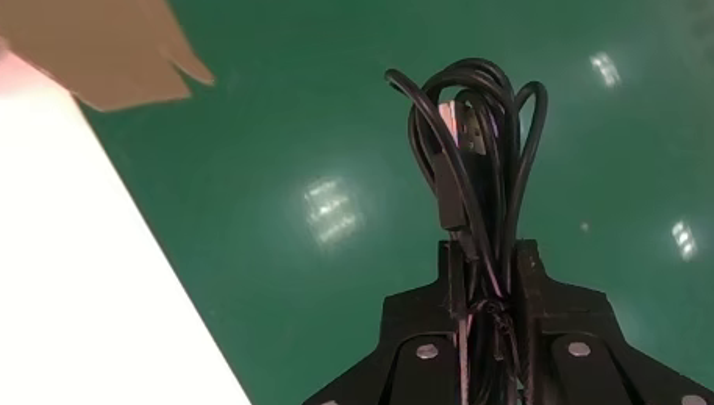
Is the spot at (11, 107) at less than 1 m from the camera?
yes
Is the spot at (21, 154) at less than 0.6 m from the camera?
yes
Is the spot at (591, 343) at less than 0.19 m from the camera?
yes
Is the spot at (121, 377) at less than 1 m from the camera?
yes
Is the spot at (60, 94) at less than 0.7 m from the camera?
yes
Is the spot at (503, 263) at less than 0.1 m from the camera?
no
